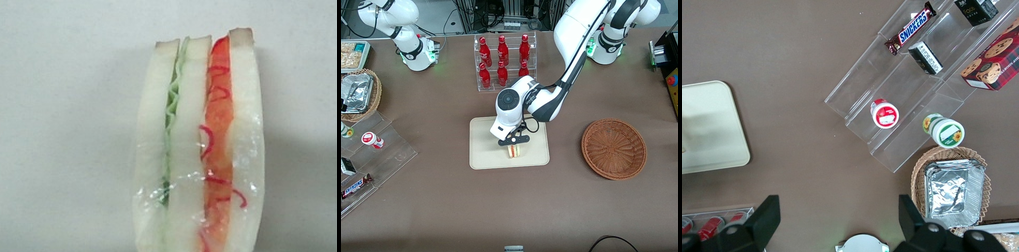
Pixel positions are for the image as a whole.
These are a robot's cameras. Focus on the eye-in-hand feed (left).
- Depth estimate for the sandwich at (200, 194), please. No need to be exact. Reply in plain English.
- The sandwich at (200, 194) appears at a camera distance of 6 in.
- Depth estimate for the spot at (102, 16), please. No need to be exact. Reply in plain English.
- The spot at (102, 16) appears at a camera distance of 9 in.
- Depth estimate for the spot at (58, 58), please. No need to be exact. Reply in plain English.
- The spot at (58, 58) appears at a camera distance of 9 in.
